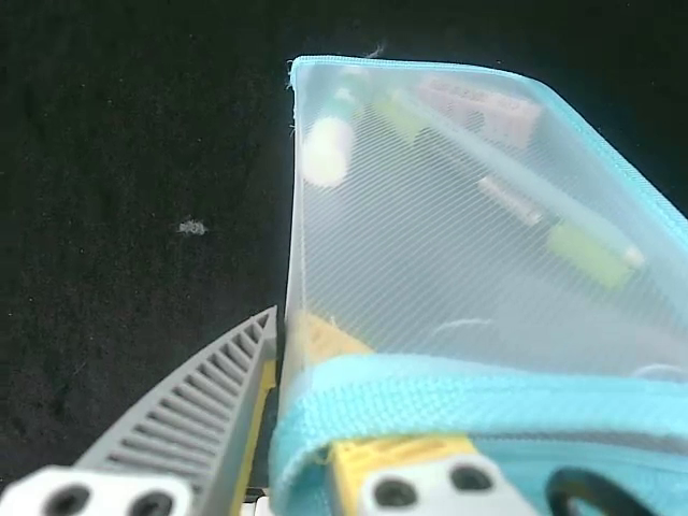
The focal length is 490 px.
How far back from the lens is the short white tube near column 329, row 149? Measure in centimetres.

Roughly 24 cm from the viewpoint.

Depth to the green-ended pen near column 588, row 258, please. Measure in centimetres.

That's 22 cm.

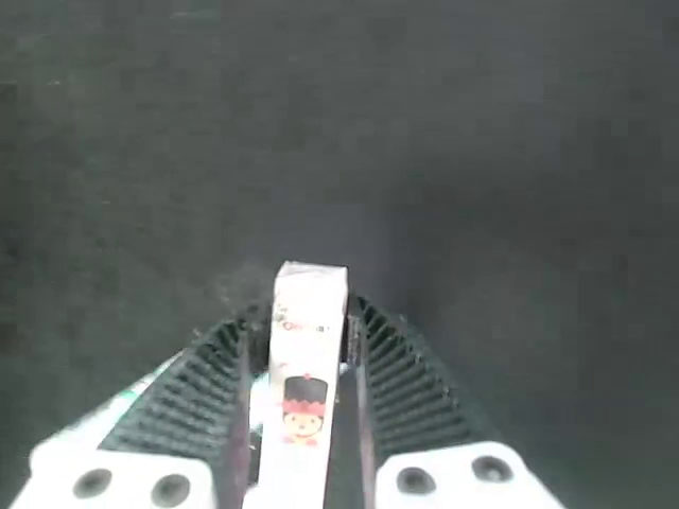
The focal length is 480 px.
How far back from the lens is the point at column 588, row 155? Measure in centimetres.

Roughly 18 cm from the viewpoint.

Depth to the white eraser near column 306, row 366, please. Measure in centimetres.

That's 11 cm.

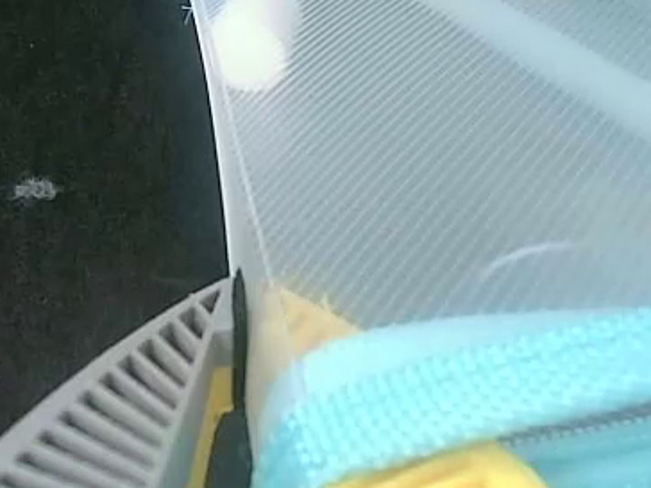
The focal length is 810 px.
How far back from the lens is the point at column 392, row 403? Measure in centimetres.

Roughly 10 cm from the viewpoint.

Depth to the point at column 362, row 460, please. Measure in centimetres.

That's 9 cm.

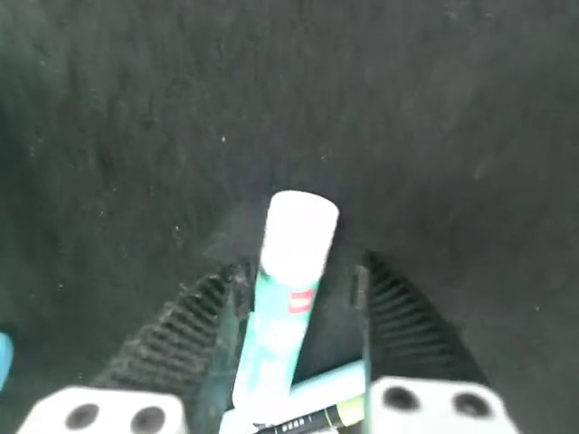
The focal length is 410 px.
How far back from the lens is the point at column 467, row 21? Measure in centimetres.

Roughly 11 cm from the viewpoint.

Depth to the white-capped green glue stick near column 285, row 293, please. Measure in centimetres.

That's 12 cm.

